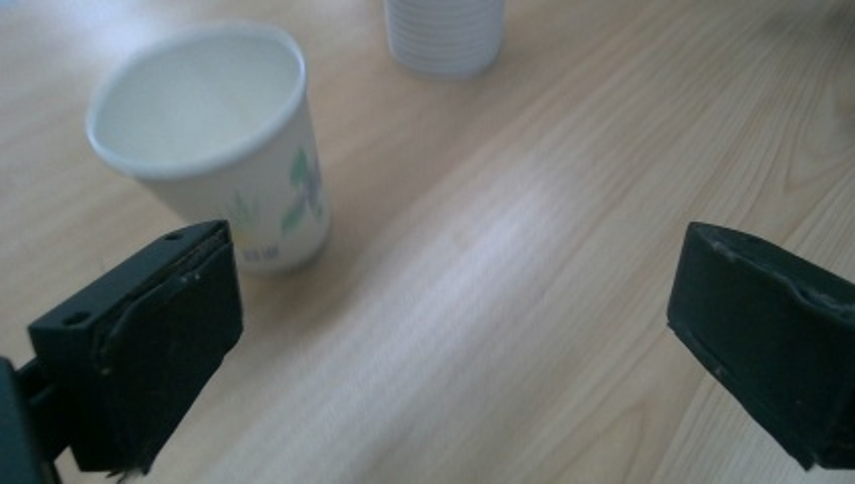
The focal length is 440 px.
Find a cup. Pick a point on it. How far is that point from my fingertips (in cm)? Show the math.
Where the fingertips would meet: pixel (466, 249), depth: about 11.2 cm
Cup: pixel (444, 31), depth: about 24.2 cm
Ahead = object depth - fingertip depth = 24.2 - 11.2 = 13.0 cm
Right of the fingertips: about 0.0 cm
Down from the fingertips: about -11.9 cm
Distance = sqrt(ahead^2 + right^2 + down^2) = sqrt(13.0^2 + 0.0^2 + (-11.9)^2) = 17.6 cm
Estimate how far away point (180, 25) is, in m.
0.315
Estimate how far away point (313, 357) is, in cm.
17.7
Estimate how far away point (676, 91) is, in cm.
25.6
